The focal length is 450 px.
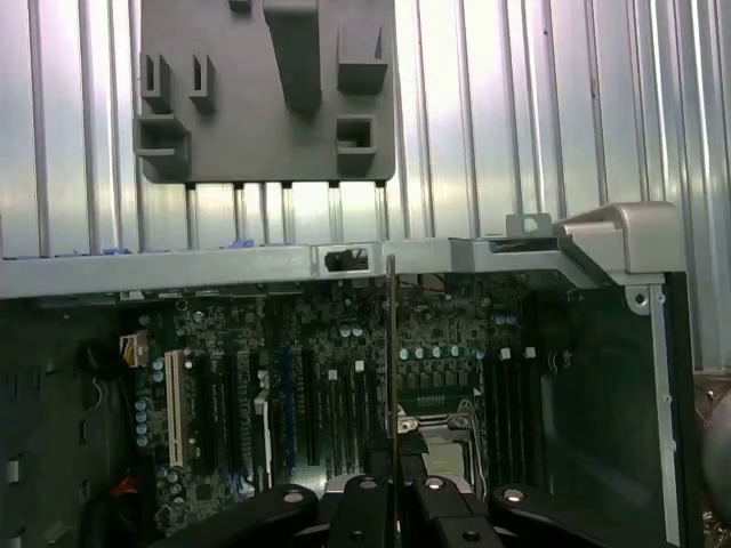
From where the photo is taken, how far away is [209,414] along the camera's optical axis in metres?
0.35

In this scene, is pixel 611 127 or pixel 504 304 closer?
pixel 504 304

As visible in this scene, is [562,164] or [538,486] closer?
[538,486]

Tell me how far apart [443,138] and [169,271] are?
0.27 meters

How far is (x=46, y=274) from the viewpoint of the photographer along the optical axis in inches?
7.94

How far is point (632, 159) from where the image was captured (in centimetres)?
40.3

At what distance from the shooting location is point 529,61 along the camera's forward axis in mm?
401

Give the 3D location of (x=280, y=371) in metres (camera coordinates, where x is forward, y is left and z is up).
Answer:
(0.354, 0.066, -0.072)

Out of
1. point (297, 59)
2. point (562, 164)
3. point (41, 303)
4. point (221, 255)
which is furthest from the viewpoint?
point (562, 164)

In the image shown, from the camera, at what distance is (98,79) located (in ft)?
1.22

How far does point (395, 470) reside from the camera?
138 millimetres

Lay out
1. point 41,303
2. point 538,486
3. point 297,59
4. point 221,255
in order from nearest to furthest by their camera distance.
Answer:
point 221,255 < point 41,303 < point 297,59 < point 538,486

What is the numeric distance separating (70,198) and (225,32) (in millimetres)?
188

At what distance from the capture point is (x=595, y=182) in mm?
399

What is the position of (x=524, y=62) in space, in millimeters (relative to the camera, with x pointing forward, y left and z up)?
(400, -142, 194)

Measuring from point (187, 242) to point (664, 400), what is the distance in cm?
34.4

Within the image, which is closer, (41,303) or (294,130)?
(41,303)

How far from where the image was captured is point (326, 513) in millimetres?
109

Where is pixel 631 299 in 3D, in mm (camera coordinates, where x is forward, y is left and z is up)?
(225, -133, -10)

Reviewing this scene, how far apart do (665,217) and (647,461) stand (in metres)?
0.13

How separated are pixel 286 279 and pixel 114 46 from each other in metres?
0.31

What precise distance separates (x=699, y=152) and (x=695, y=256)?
9.6 centimetres

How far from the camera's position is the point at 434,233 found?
1.271 ft
